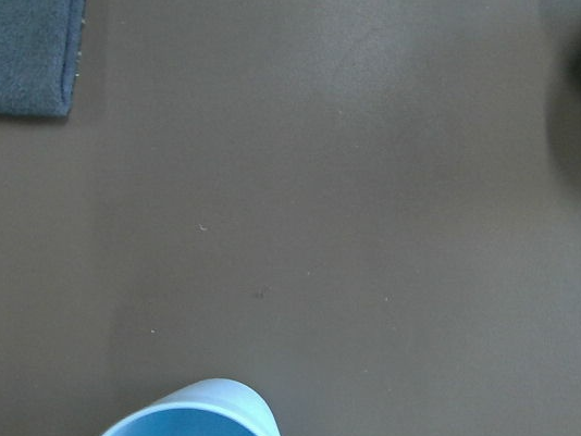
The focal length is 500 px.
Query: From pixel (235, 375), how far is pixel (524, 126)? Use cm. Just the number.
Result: 19.4
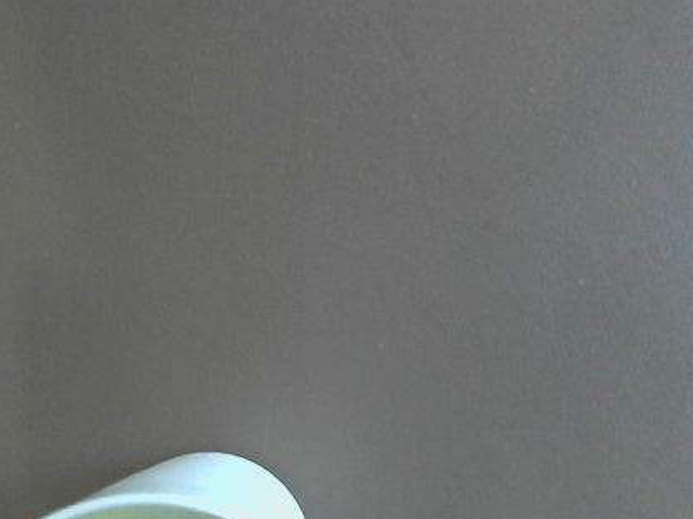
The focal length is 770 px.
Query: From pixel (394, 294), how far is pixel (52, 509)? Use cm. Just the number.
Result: 11.5
